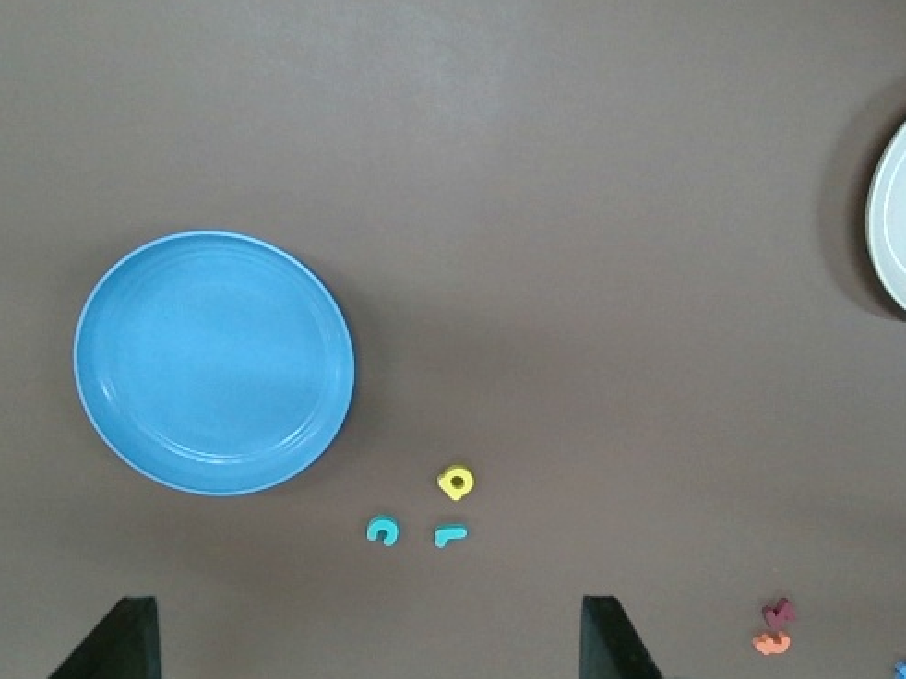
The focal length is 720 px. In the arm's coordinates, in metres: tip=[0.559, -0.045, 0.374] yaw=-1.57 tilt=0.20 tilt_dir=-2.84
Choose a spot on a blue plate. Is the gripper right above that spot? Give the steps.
Blue plate: at (213, 344)
Going straight down, the gripper lands at: (370, 283)
Offset right in the picture ≈ -0.118 m
Offset up in the picture ≈ -0.041 m
Picture right, in the arm's axes = (cos(yaw), sin(yaw)) = (cos(-1.57), sin(-1.57)) = (0.001, -1.000)
Picture up, in the arm's axes = (-sin(yaw), cos(yaw)) = (1.000, 0.001)
Move = offset right × picture right + offset up × picture up = -0.118 × (0.001, -1.000) + (-0.041) × (1.000, 0.001) = (-0.041, 0.118) m
Target = tip + move = (0.559, -0.045) + (-0.041, 0.118) = (0.518, 0.073) m
Distance to move = √((-0.041)² + 0.118²) = 0.125 m
Lined up (within 0.02 m)? 0.125 ≥ 0.02, so no
